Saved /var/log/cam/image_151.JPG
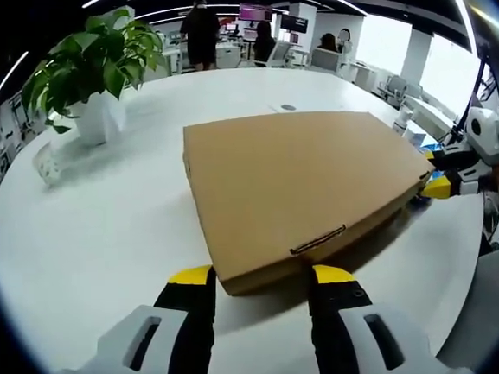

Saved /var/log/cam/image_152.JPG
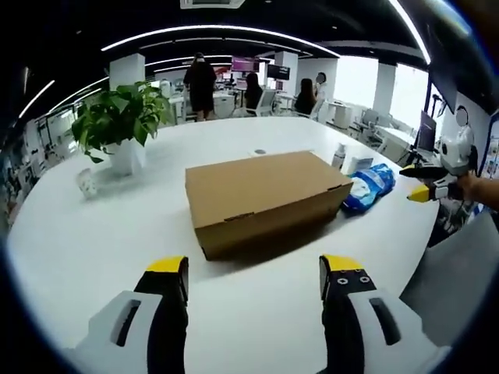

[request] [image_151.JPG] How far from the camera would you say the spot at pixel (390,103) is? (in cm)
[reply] 307.2 cm
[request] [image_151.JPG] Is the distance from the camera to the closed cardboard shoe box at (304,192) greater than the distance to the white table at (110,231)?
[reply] nope
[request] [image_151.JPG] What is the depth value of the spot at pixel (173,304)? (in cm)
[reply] 6.6 cm
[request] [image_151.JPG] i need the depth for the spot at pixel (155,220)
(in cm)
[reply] 20.5 cm
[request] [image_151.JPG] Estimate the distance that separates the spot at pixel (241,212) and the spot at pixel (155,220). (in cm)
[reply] 15.1 cm
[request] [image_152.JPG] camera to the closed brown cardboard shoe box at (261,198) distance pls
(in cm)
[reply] 23.9 cm
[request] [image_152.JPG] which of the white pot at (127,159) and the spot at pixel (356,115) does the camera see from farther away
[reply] the spot at pixel (356,115)
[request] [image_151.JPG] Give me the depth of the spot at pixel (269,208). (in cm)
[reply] 11.2 cm
